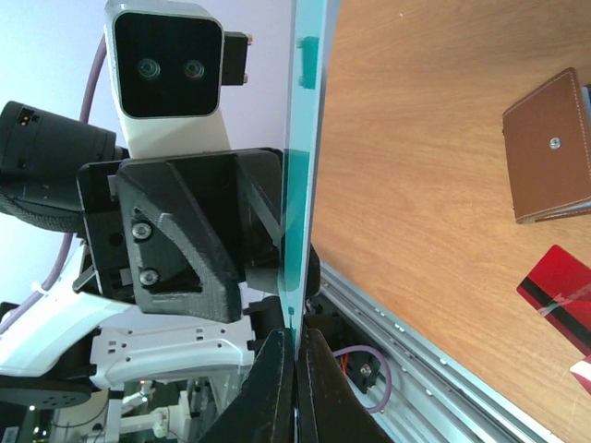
Which of these two is further from the camera: point (488,171), point (339,78)?
[a] point (339,78) [b] point (488,171)
a
Which of these two is further from the camera: point (541,181), point (168,175)?
[a] point (541,181) [b] point (168,175)
a
Which of these two is further from the camera: point (83,350), point (495,238)?
[a] point (495,238) [b] point (83,350)
b
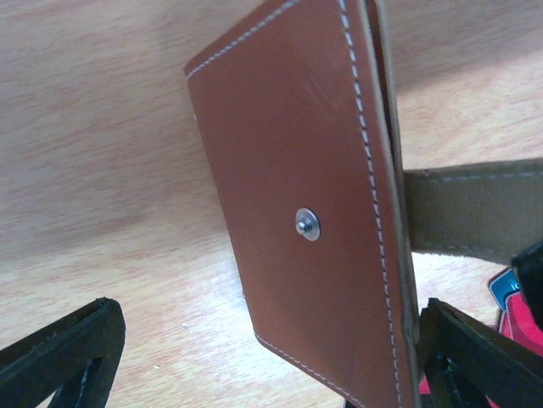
Which of these two is further from the camera: point (184,231), point (402,345)?
[a] point (184,231) [b] point (402,345)
a
Which of these two is further from the camera: point (340,181), point (208,158)?
[a] point (340,181) [b] point (208,158)
b
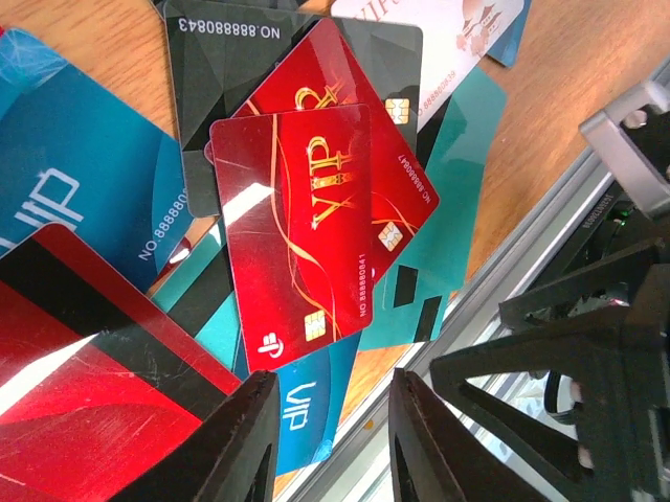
Which of these two is further from the camera: point (297,64), point (383,183)?
[a] point (383,183) [b] point (297,64)
a
Which of these two is further from the camera: point (535,103), point (144,451)?
[a] point (144,451) [b] point (535,103)
b
